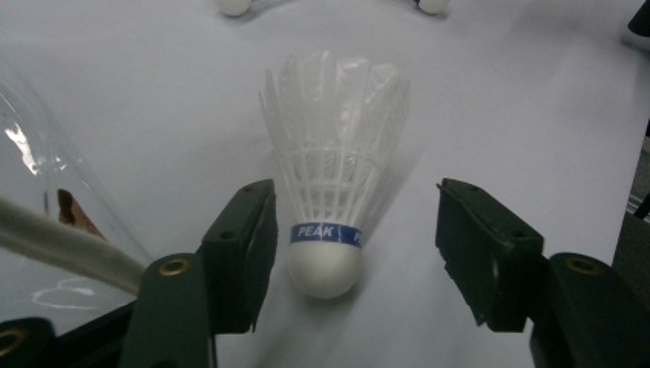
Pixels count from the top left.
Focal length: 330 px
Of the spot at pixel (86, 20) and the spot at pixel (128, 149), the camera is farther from the spot at pixel (86, 20).
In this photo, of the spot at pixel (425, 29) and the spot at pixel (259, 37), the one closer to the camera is the spot at pixel (259, 37).
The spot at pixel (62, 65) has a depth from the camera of 7.2 inches.
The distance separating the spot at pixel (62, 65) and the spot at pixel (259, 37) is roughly 4.5 inches.
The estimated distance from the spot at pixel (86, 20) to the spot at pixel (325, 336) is 9.3 inches.
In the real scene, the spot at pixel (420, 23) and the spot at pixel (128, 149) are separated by 8.9 inches, point to point.
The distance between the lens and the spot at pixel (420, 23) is 10.2 inches.
